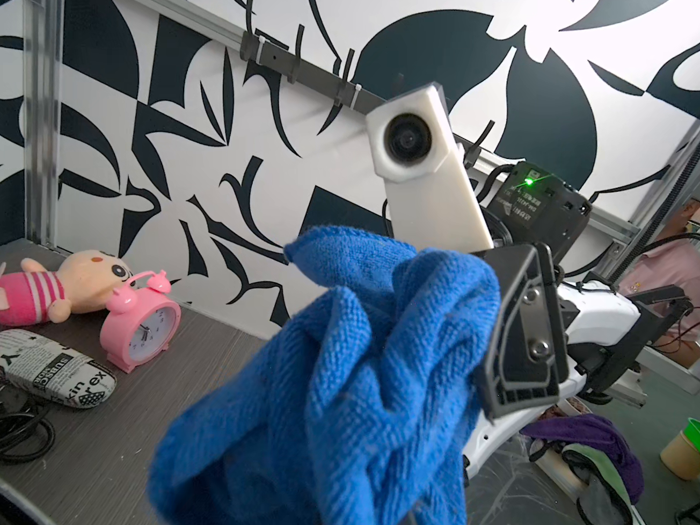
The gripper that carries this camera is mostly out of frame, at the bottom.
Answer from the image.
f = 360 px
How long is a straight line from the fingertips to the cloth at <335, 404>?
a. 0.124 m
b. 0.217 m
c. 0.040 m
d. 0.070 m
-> c.
